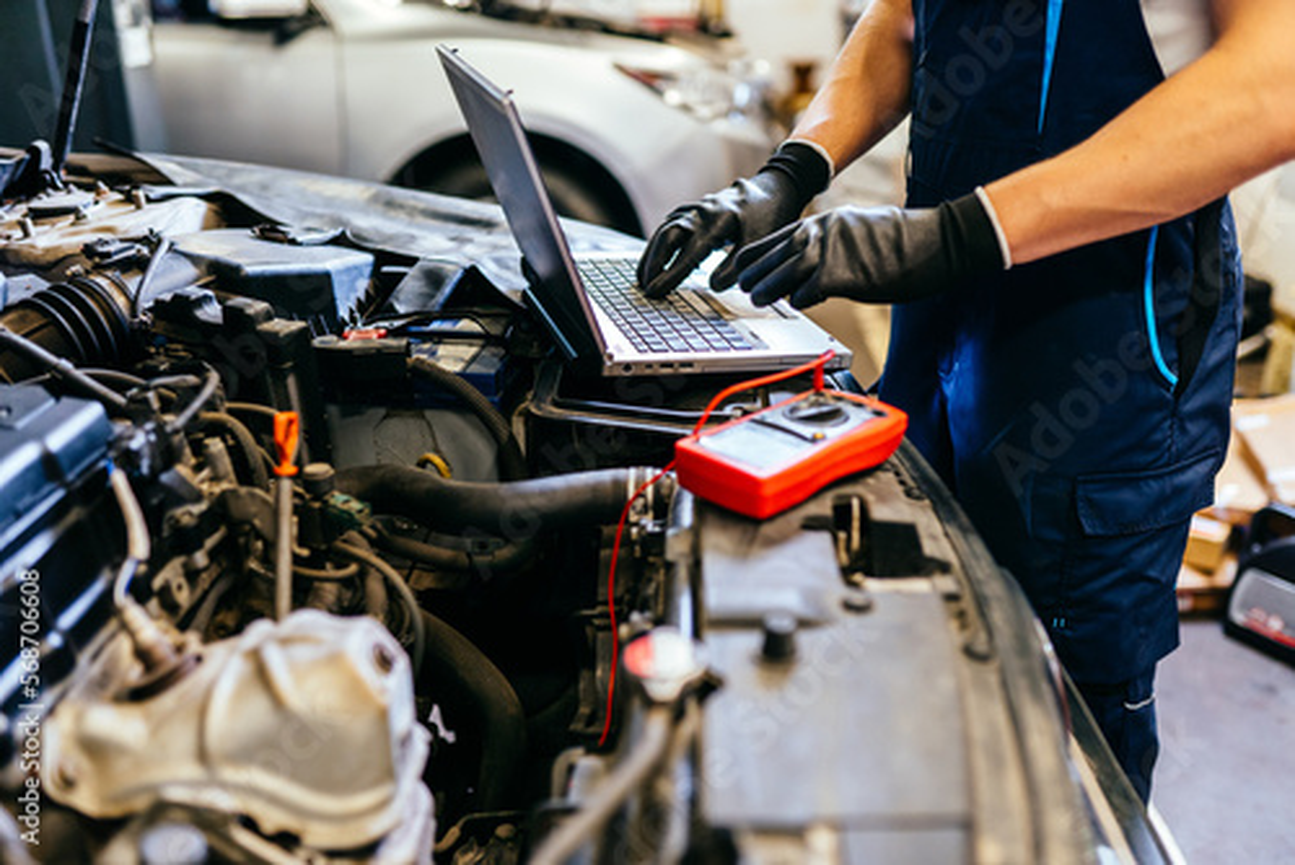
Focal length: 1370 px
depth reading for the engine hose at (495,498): 37.8 in
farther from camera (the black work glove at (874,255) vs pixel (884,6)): pixel (884,6)
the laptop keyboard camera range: 45.2 in
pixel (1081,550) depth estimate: 42.3 in
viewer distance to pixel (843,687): 29.4 in
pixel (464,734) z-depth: 41.8 in
